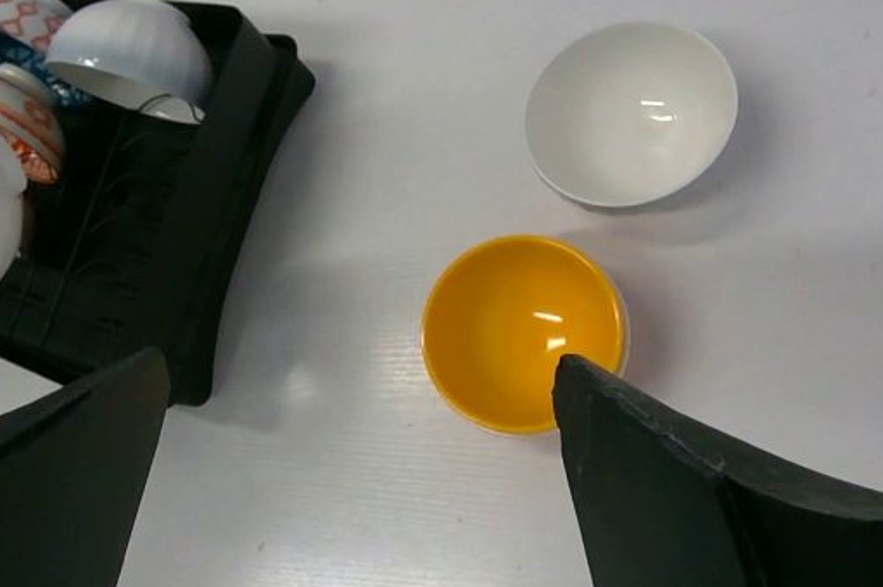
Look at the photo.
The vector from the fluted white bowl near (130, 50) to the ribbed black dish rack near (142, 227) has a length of 16 centimeters.
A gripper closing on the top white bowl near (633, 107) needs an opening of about 12 centimeters.
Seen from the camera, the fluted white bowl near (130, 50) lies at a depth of 44 centimeters.
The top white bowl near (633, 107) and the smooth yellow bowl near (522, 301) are 15 centimeters apart.
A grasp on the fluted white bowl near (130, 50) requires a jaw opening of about 10 centimeters.
